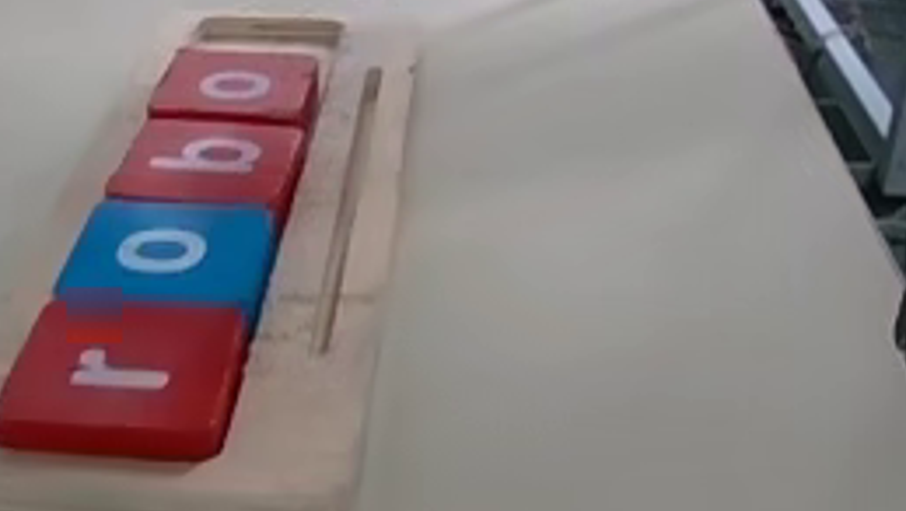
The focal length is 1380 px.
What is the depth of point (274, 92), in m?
0.26
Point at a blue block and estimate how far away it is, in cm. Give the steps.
Location: (141, 250)
Edge pixels: (77, 241), (268, 269)
Size in pixels = sqrt((268 - 77)^2 + (269 - 241)^2) = 193 px
Physical size: about 3.1 cm
Depth = focal length * physical size / size in pixels = 1380 * 3.1 / 193 = 22.2 cm
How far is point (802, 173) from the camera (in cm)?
26.9
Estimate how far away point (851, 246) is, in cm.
24.5
